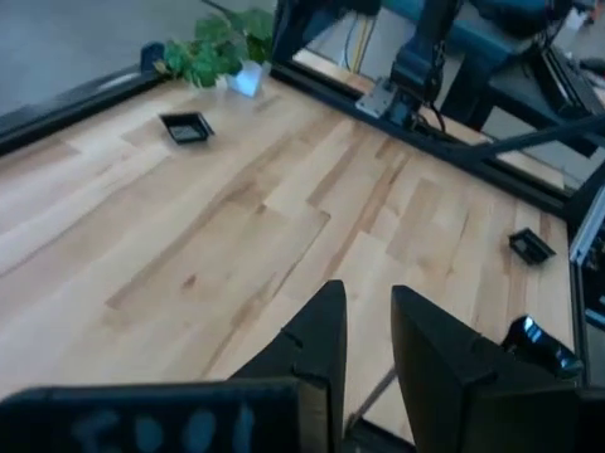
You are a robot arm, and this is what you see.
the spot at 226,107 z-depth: 0.693 m
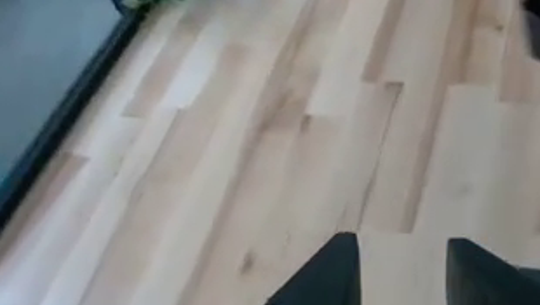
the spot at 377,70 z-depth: 0.539 m
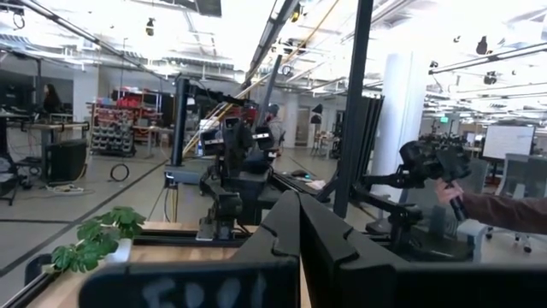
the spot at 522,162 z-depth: 2.044 m
